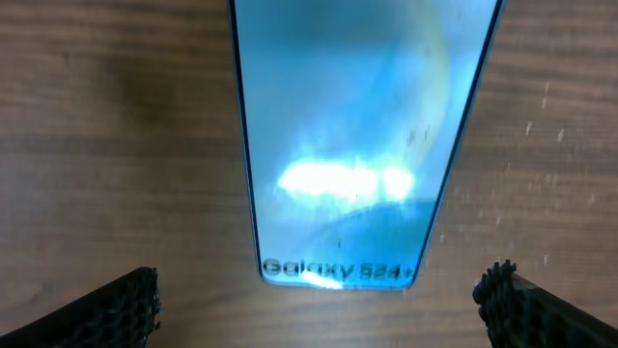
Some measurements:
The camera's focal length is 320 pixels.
In the gripper's forward direction, the gap from the tips to the phone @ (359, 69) measures 1in.
The horizontal and vertical correction to target the phone is 1in to the right and 2in up.
